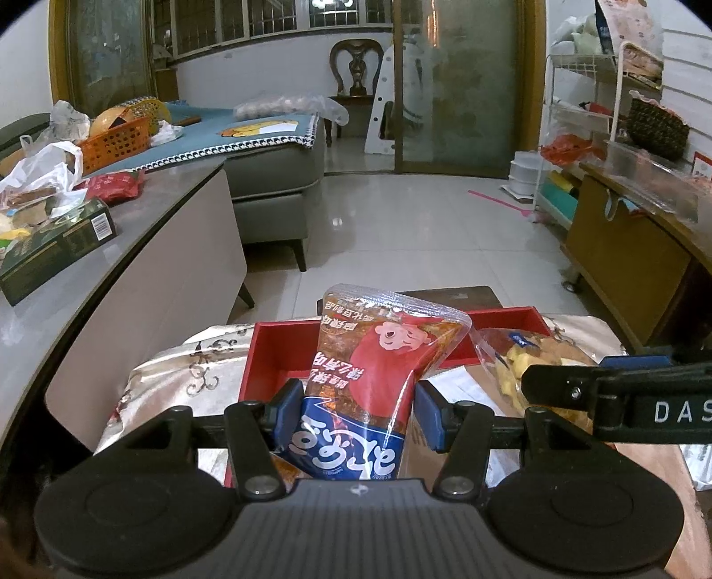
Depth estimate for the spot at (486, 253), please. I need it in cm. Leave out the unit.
104.7
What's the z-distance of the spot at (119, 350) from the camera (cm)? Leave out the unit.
30.1
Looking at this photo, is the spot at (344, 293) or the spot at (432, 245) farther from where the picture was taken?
spot at (432, 245)
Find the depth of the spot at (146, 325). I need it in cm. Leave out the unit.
36.1
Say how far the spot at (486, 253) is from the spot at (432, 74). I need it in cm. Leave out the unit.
112.8
